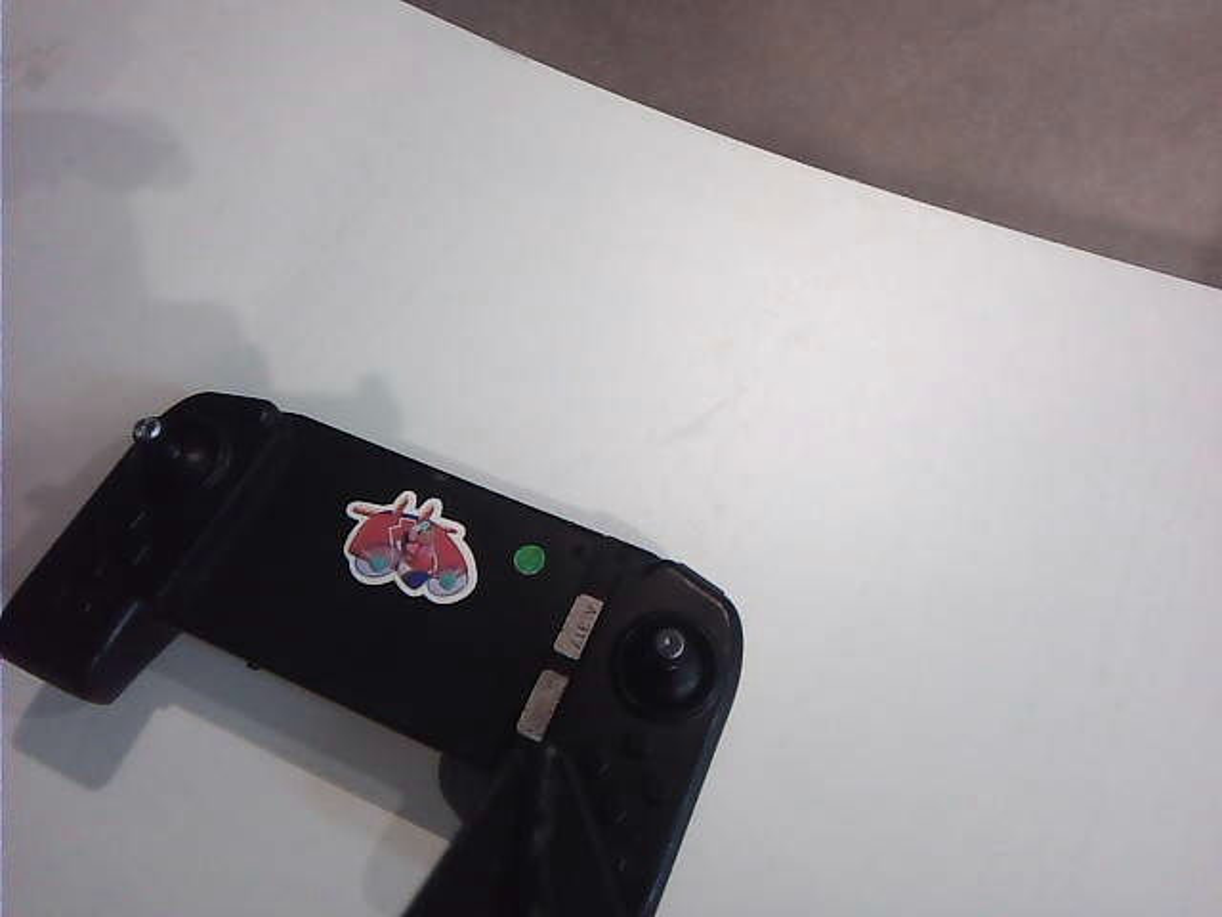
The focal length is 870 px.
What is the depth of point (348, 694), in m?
0.255
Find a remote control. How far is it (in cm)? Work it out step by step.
Position in the image: (382, 572)
Endpoints: (54, 545), (695, 798)
Size in the image = sqrt((695 - 54)**2 + (798 - 545)**2) = 689 px
Actual size ~ 20.7 cm
Depth = focal length * actual size / size in the image = 870 * 20.7 / 689 = 26.1 cm
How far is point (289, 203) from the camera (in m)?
0.368
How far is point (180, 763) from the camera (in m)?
0.288
